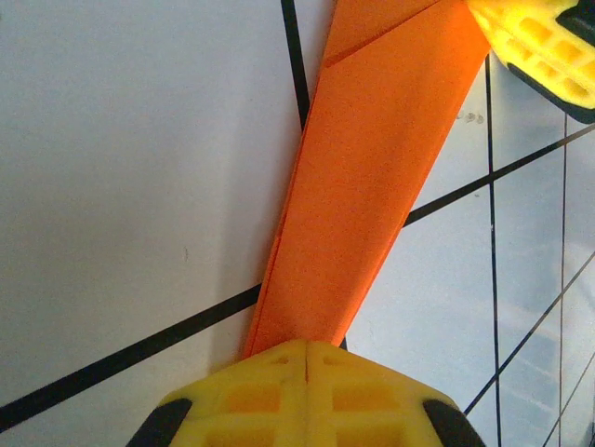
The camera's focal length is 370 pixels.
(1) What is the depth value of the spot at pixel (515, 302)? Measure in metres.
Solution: 0.191 metres
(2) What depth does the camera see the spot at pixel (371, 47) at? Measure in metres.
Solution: 0.099 metres
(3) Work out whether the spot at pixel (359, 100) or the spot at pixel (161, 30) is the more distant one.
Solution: the spot at pixel (359, 100)
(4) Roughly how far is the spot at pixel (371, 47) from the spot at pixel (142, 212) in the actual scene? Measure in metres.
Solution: 0.074 metres
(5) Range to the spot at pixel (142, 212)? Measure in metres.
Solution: 0.068 metres
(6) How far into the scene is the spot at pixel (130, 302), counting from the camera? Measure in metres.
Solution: 0.068 metres
